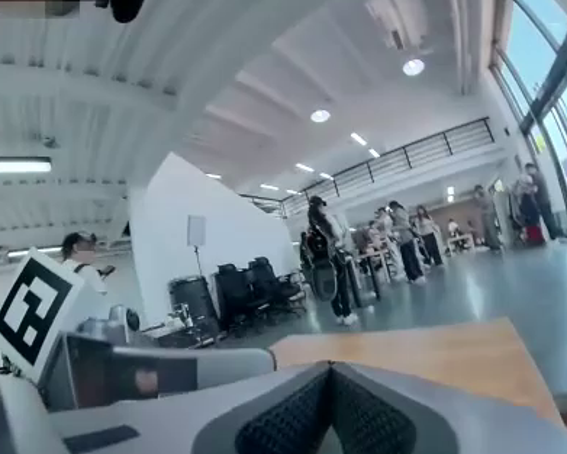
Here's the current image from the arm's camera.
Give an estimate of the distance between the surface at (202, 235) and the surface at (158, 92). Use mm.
about 1778 mm
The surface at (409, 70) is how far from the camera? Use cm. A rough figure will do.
about 434 cm
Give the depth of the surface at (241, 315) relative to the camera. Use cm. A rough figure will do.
about 361 cm
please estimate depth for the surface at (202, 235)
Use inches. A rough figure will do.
about 118 in
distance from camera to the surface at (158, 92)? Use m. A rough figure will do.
about 1.87 m
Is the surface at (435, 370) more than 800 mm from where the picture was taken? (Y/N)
N
